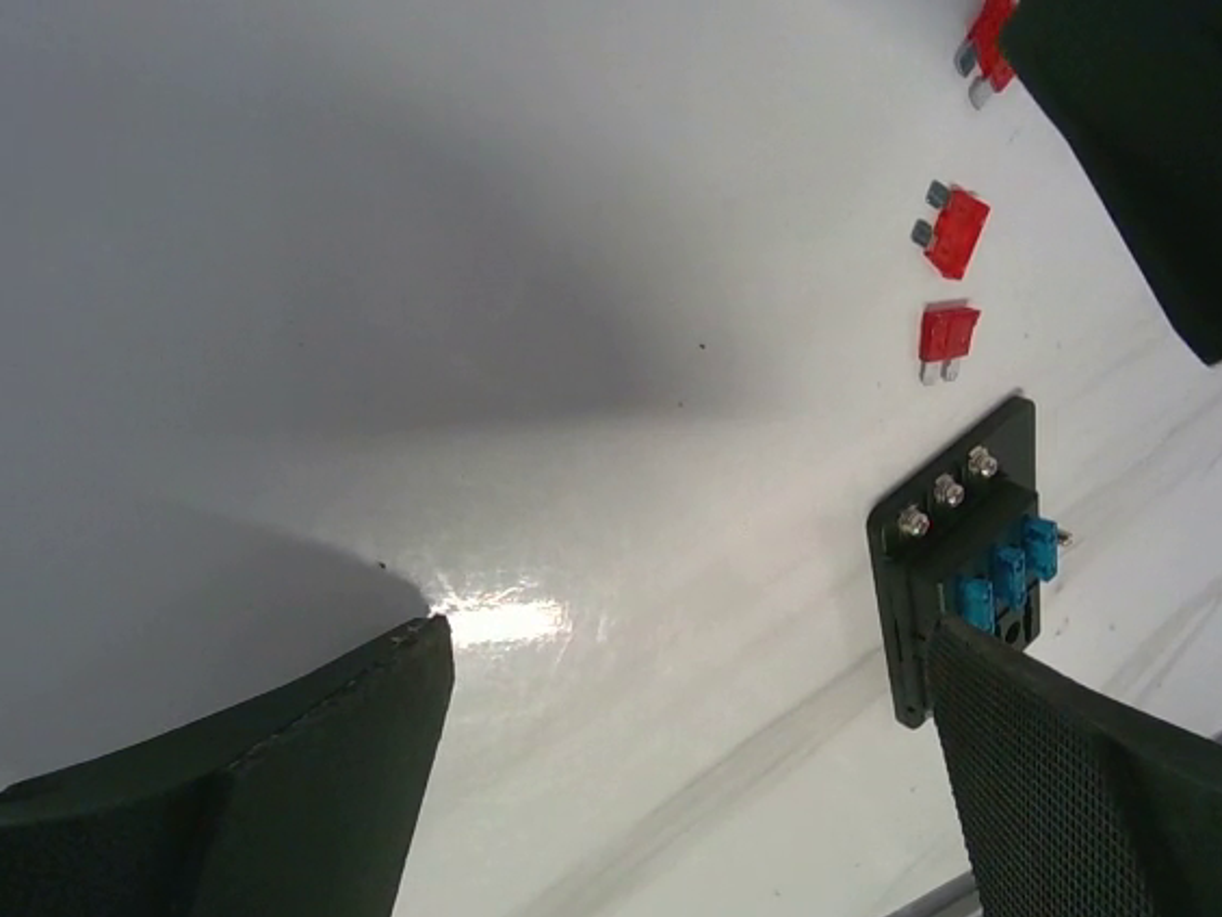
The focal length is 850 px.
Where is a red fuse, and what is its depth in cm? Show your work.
Position in the image: (950, 324)
Edge pixels: (931, 385), (954, 304)
Size in the image = √((954 - 931)² + (385 - 304)²) = 84 px
Actual size ≈ 2.1 cm
Depth = focal length · actual size / size in the image = 850 · 2.1 / 84 = 21.2 cm
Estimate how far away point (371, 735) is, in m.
0.121
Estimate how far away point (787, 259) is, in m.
0.176
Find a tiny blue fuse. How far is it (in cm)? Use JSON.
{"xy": [1012, 584], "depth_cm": 22.7}
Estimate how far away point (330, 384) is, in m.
0.127
